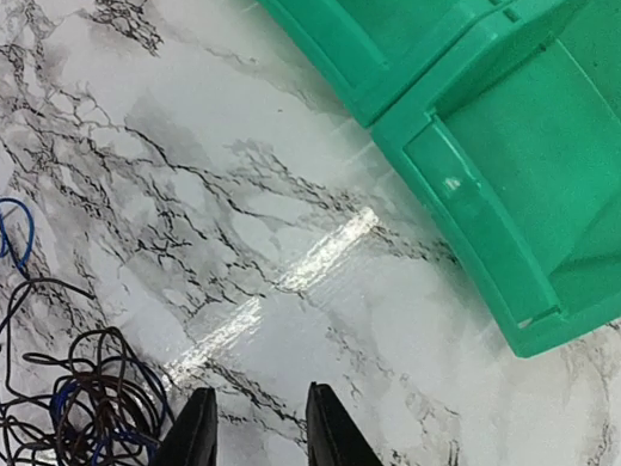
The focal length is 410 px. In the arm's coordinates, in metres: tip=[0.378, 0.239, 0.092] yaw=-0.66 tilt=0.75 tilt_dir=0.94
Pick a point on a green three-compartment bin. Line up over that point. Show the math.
Green three-compartment bin: at (481, 38)
Going straight down, the gripper lands at: (267, 367)
Error right in the image ≈ 0.079 m
Error up in the image ≈ 0.111 m
Image right, in the arm's axes = (cos(yaw), sin(yaw)) = (cos(-0.66), sin(-0.66)) = (0.790, -0.613)
Image up, in the arm's axes = (-sin(yaw), cos(yaw)) = (0.613, 0.790)
Move = error right × image right + error up × image up = 0.079 × (0.790, -0.613) + 0.111 × (0.613, 0.790) = (0.130, 0.039) m
Goal = tip + move = (0.378, 0.239) + (0.130, 0.039) = (0.508, 0.278) m
Distance to move = √(0.130² + 0.039²) = 0.136 m
Lined up to begin with (within 0.02 m)? 0.136 ≥ 0.02, so no
